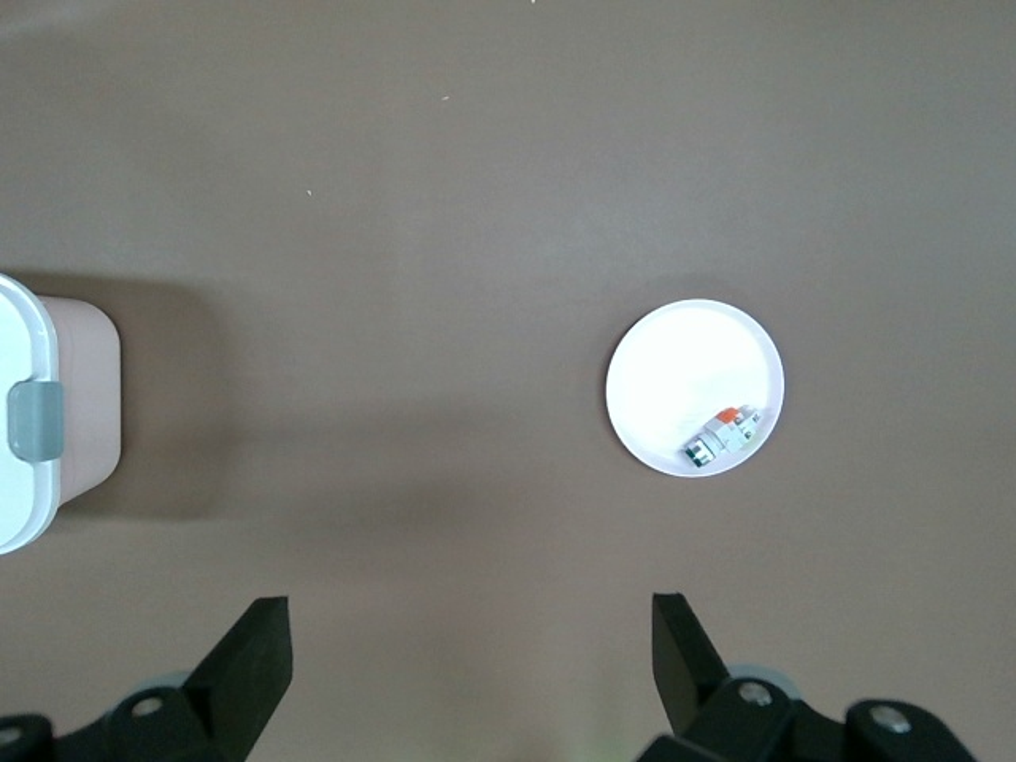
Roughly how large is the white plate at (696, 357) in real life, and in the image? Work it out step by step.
Physical span: about 18.3 cm
Edges: (695, 300), (695, 477)
Span in pixels = 477 - 300 = 177 px
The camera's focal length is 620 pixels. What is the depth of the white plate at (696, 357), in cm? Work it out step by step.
Depth = focal length * physical span / span in pixels = 620 * 18.3 / 177 = 64.1 cm
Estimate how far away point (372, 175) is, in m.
0.626
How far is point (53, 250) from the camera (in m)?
0.633
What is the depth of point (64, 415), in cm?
51.0
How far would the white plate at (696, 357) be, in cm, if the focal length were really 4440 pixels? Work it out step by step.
Depth = focal length * physical span / span in pixels = 4440 * 18.3 / 177 = 459.1 cm
